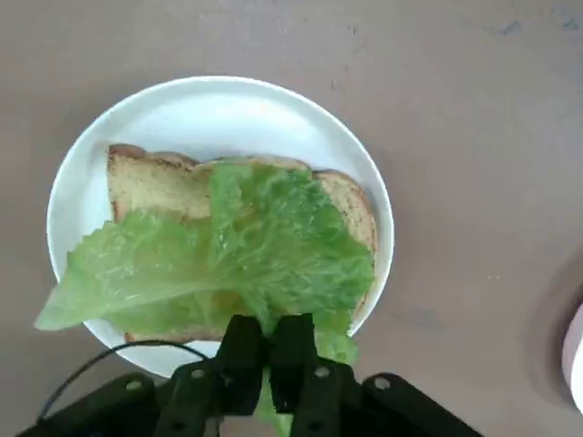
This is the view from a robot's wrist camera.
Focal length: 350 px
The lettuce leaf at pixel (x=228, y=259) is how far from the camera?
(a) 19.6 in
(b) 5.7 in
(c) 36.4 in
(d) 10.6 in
(b)
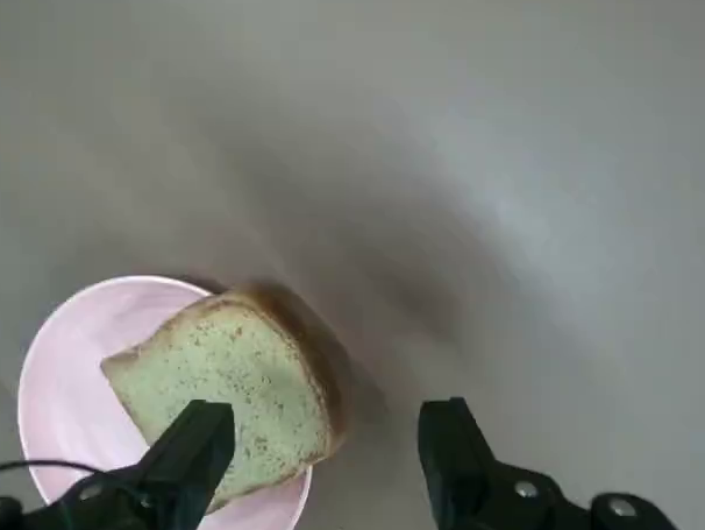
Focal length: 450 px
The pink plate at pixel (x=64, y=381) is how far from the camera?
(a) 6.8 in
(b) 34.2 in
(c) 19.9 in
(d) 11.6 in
(d)
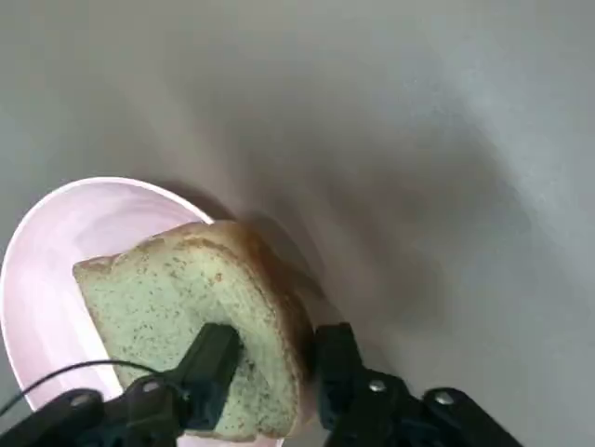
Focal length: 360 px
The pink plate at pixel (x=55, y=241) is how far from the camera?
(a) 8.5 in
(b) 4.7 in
(a)
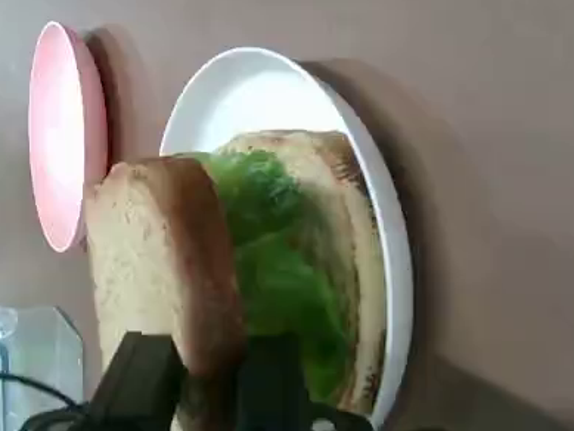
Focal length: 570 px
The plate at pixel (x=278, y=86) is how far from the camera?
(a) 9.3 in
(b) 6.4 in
(a)
